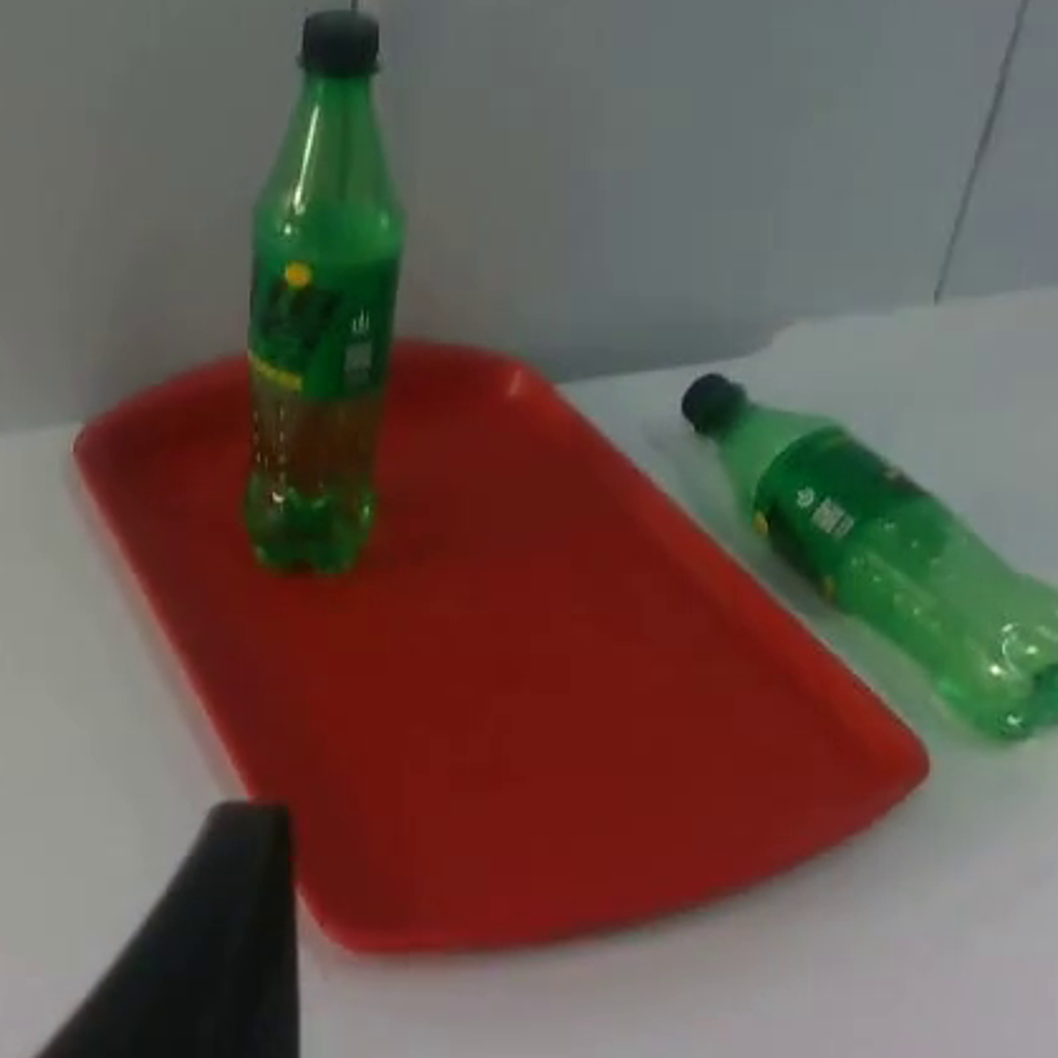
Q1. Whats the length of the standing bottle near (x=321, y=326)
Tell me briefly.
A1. Best guess, 23.7 cm.

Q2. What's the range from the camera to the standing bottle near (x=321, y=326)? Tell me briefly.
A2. About 60.0 cm from the camera.

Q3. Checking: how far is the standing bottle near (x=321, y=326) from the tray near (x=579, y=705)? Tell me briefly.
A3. That's roughly 18.3 cm.

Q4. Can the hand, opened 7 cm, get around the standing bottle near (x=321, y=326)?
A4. Yes

